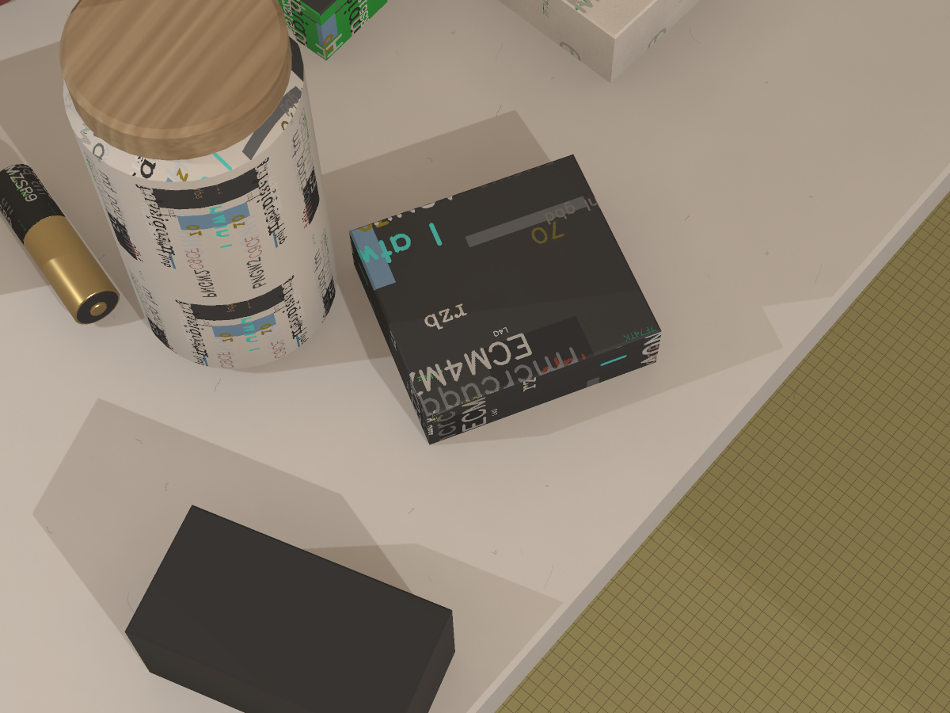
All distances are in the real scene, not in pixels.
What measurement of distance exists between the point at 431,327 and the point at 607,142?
4.55 inches

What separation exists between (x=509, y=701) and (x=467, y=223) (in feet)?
2.31

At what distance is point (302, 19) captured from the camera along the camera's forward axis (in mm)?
674

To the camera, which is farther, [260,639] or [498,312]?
[498,312]

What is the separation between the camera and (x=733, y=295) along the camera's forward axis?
0.64 meters

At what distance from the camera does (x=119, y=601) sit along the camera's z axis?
591mm

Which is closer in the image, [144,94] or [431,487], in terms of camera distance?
[144,94]

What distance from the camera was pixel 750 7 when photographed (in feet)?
2.29

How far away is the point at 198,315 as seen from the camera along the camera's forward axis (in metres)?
0.59

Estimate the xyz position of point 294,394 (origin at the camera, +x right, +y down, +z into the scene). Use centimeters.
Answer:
(-6.4, 1.4, 62.4)

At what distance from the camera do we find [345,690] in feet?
1.74

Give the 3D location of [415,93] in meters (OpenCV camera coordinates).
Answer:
(-0.023, -0.101, 0.680)

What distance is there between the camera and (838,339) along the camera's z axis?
138.9 cm

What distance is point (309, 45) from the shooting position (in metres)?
0.69

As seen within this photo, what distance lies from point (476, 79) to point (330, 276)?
0.11 meters

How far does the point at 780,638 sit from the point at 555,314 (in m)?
0.73

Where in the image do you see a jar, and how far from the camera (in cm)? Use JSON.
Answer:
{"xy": [205, 170], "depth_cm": 51.1}
